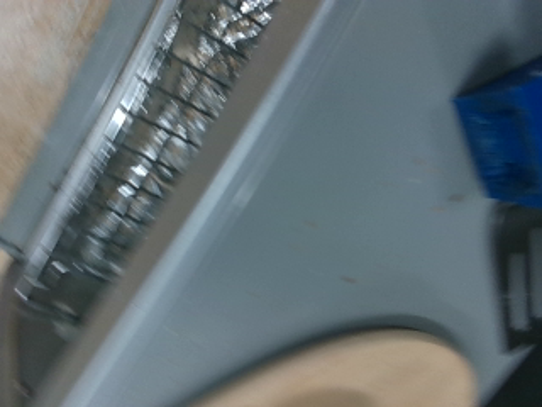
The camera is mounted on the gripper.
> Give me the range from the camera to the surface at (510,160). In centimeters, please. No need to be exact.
17 cm.
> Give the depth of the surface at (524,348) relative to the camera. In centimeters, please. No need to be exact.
25 cm.
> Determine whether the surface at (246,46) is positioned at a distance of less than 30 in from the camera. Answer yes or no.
Yes.
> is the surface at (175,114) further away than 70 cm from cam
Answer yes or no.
No.
